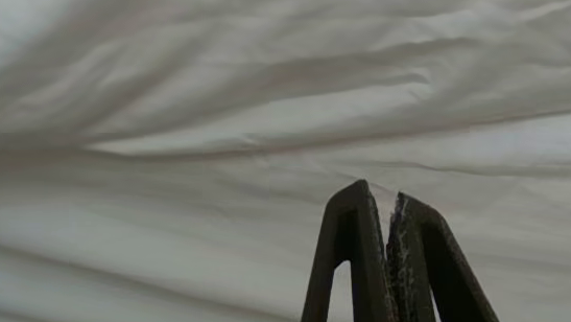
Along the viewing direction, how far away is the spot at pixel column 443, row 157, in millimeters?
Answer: About 340 mm.
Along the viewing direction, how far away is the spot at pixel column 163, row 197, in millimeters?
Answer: About 368 mm.
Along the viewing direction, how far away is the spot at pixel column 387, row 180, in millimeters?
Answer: About 349 mm.
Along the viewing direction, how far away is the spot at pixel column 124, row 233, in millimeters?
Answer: About 392 mm.
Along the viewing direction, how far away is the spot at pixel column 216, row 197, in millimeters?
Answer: About 366 mm.
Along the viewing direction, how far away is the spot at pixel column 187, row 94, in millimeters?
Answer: About 325 mm.
